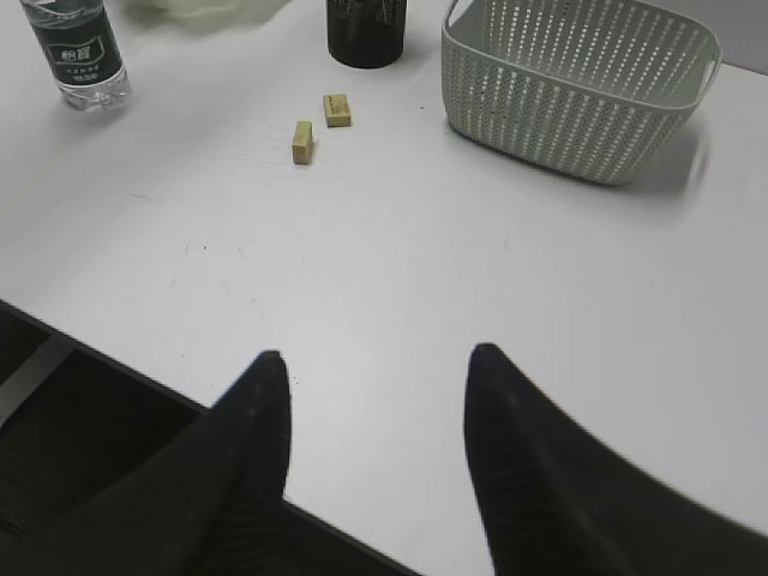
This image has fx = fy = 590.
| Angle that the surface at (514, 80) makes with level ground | 87° |
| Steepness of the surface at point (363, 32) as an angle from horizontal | 86° |
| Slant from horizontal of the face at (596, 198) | 0° |
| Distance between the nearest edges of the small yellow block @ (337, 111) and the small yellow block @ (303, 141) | 26 mm |
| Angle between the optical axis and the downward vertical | 37° |
